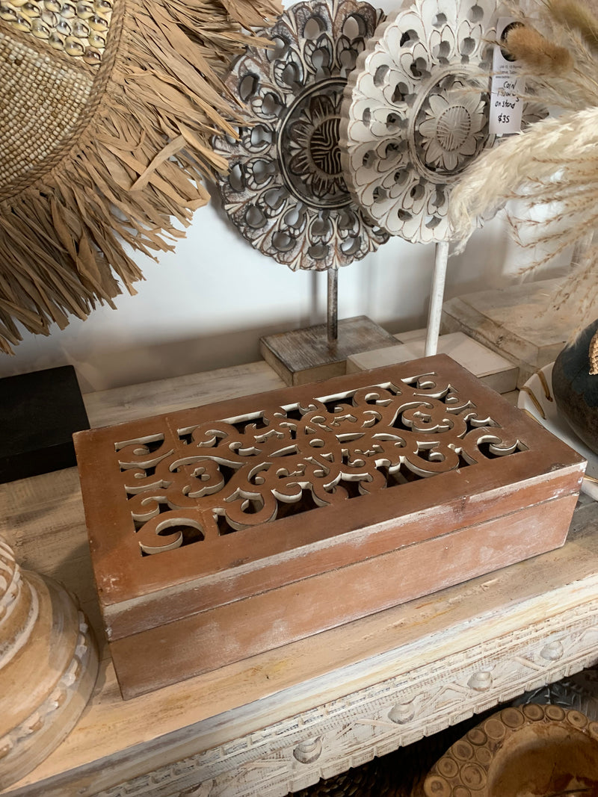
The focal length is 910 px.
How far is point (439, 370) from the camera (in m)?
0.681
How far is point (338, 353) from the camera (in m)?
0.828
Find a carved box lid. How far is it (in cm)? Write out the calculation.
Position in the image: (314, 502)
Opposite edges: (91, 542), (581, 459)
Apparent size = sqrt((581 - 91)^2 + (542 - 459)^2) = 497 px
Physical size ≈ 31.2 cm
Distance = focal length * physical size / apparent size = 910 * 31.2 / 497 = 57.1 cm
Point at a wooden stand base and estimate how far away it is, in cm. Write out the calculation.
Position in the image: (318, 351)
Opposite edges: (266, 361), (389, 333)
Apparent size = sqrt((389 - 266)^2 + (361 - 333)^2) = 126 px
Physical size ≈ 11.6 cm
Distance = focal length * physical size / apparent size = 910 * 11.6 / 126 = 83.8 cm
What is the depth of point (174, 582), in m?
0.505
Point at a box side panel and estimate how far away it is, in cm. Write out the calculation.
Position in the image: (330, 550)
Opposite edges: (107, 615), (577, 471)
Apparent size = sqrt((577 - 107)^2 + (615 - 471)^2) = 492 px
Physical size ≈ 28.9 cm
Distance = focal length * physical size / apparent size = 910 * 28.9 / 492 = 53.5 cm
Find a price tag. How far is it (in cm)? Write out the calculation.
Position in the image: (505, 86)
Opposite edges: (504, 16), (505, 132)
Apparent size = sqrt((505 - 504)^2 + (132 - 16)^2) = 116 px
Physical size ≈ 8.9 cm
Distance = focal length * physical size / apparent size = 910 * 8.9 / 116 = 69.8 cm
